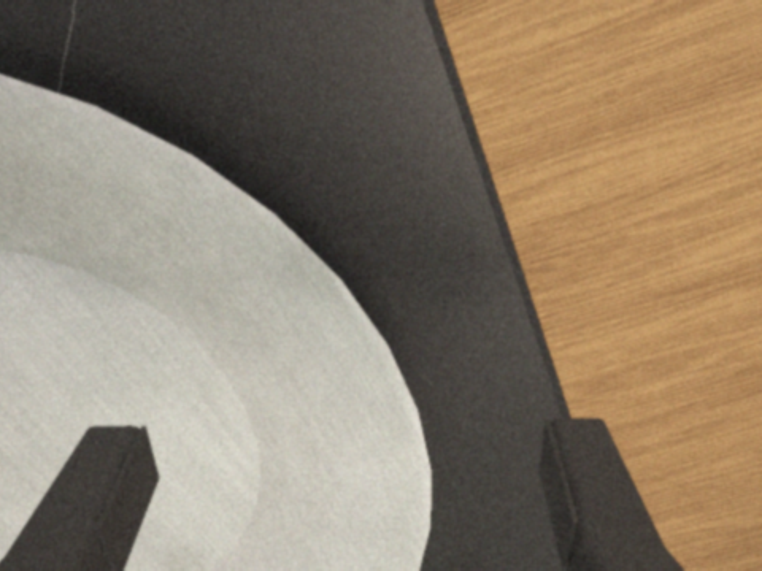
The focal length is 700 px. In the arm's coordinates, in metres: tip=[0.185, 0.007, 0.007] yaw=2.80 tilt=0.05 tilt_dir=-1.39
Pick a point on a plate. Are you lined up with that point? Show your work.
Plate: at (137, 324)
Where the gripper would land: (360, 350)
Offset right in the image ≈ -0.055 m
Offset up in the image ≈ -0.001 m
Image right, in the arm's axes = (cos(yaw), sin(yaw)) = (cos(2.80), sin(2.80)) = (-0.942, 0.335)
Image up, in the arm's axes = (-sin(yaw), cos(yaw)) = (-0.335, -0.942)
Move = offset right × image right + offset up × image up = -0.055 × (-0.942, 0.335) + (-0.001) × (-0.335, -0.942) = (0.052, -0.017) m
Goal = tip + move = (0.185, 0.007) + (0.052, -0.017) = (0.237, -0.010) m
Distance to move = √(0.052² + (-0.017)²) = 0.055 m
Lined up (within 0.02 m)? 0.055 ≥ 0.02, so no
